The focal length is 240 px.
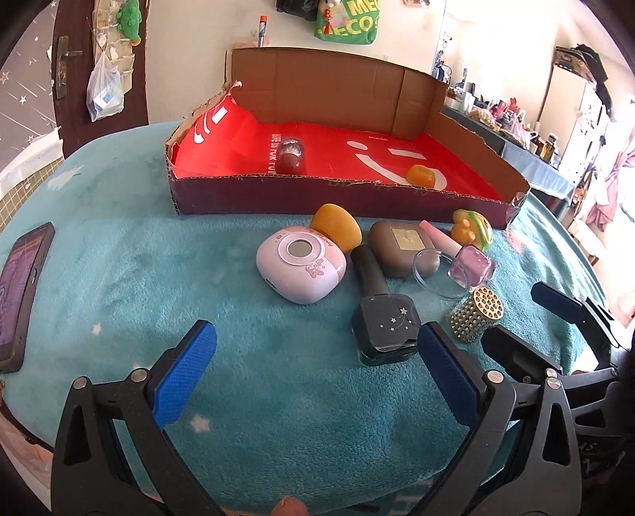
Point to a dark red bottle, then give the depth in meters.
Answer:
[291,157], 0.224 meters

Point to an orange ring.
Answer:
(421, 173)

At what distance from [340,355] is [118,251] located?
17.7 centimetres

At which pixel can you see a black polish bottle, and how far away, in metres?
(383,317), 0.120 metres

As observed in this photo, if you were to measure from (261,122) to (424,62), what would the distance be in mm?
1448

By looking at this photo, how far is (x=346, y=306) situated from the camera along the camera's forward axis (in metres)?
0.14

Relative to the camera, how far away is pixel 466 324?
12.7cm

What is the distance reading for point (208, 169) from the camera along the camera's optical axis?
0.659 ft

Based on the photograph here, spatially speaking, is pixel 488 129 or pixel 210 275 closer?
pixel 210 275

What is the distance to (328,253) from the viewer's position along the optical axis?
0.464 feet

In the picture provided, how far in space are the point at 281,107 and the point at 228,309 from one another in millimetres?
349

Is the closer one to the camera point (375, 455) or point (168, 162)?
point (375, 455)

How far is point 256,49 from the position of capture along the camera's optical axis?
271mm

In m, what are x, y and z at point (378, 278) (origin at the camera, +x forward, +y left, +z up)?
(0.143, -0.038, -0.015)

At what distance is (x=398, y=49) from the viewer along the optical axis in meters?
1.03

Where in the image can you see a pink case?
(301, 263)

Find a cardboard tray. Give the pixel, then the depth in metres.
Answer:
(237, 195), 0.172 metres

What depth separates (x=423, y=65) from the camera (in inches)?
43.32

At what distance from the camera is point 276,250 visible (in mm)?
140

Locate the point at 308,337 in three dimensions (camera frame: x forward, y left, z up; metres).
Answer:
(0.126, 0.004, -0.045)

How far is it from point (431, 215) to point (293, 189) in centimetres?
13.0

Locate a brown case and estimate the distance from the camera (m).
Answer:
[401,242], 0.167 m

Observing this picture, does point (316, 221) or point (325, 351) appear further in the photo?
point (316, 221)
